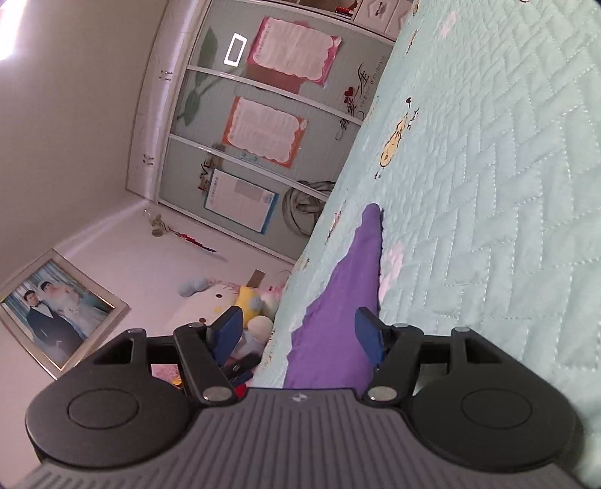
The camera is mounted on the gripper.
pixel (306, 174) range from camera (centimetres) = 223
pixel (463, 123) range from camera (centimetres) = 15
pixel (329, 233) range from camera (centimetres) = 71
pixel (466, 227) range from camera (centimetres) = 12
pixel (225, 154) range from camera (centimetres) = 226
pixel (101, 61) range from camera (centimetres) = 136
